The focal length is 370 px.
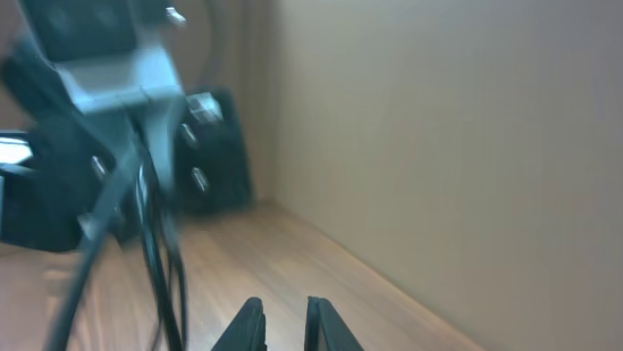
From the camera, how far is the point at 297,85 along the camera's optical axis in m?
1.011

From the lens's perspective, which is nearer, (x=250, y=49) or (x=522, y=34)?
(x=522, y=34)

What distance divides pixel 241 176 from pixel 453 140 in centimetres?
56.4

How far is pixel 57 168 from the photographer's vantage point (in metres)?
0.179

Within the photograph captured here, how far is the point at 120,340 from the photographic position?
0.614m

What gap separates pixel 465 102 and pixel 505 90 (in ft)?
0.219

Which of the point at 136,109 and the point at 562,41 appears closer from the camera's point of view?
the point at 136,109

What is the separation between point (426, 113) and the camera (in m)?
0.715

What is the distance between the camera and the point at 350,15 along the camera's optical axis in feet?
2.701

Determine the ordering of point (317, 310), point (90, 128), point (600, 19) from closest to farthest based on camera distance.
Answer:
point (317, 310)
point (90, 128)
point (600, 19)

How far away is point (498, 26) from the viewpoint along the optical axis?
59.1cm

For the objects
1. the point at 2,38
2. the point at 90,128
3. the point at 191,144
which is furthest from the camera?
the point at 2,38

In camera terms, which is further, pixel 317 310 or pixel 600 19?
pixel 600 19

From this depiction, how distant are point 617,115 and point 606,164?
65 millimetres

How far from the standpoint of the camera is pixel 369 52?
79.7cm

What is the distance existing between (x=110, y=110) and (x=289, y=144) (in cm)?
93.2

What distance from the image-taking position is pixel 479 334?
70.3 centimetres

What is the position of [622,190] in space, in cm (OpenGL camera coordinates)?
(40.9, -2.0, -50.5)

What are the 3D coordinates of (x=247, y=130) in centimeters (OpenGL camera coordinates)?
(-19.0, 13.4, -108.7)

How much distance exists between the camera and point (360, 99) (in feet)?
2.755

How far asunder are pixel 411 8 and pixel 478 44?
156mm

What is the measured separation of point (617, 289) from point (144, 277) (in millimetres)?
826

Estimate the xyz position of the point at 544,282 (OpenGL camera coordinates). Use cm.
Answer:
(36.9, -17.0, -60.0)
